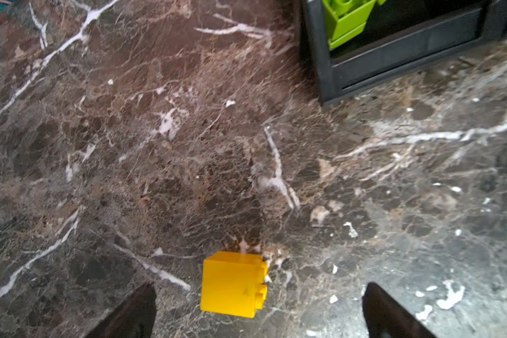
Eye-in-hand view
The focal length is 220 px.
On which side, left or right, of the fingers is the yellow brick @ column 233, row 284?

Left

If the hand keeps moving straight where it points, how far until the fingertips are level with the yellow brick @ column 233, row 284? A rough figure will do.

4 cm

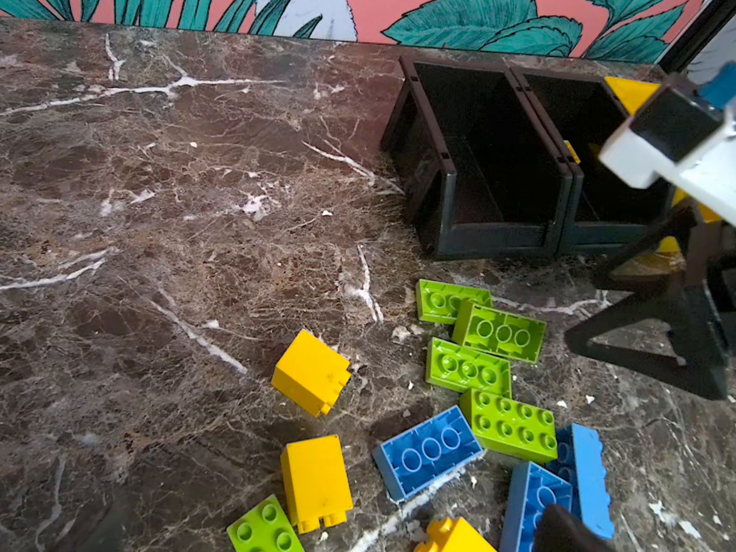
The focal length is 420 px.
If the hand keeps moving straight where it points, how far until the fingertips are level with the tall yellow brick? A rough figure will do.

11 cm

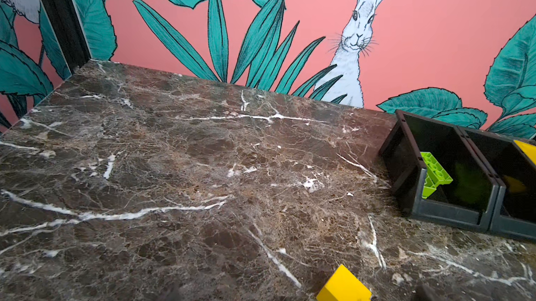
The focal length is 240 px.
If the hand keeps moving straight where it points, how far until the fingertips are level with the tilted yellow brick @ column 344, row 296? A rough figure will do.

9 cm

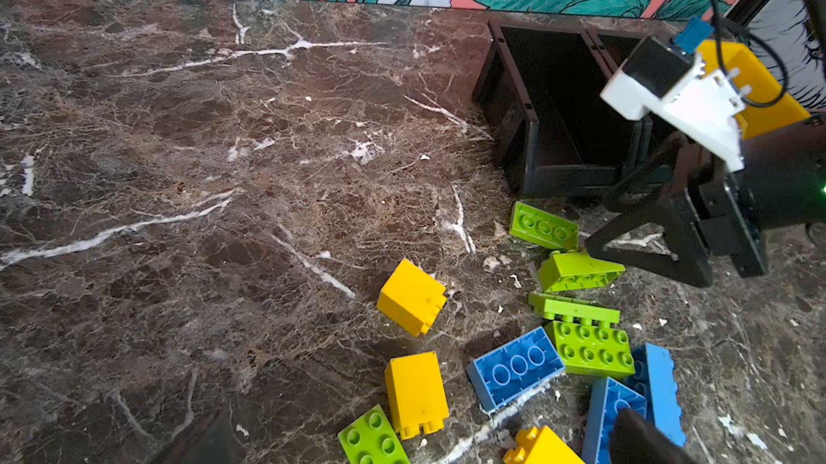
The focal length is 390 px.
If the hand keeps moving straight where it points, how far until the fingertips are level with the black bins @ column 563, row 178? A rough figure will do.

28 cm

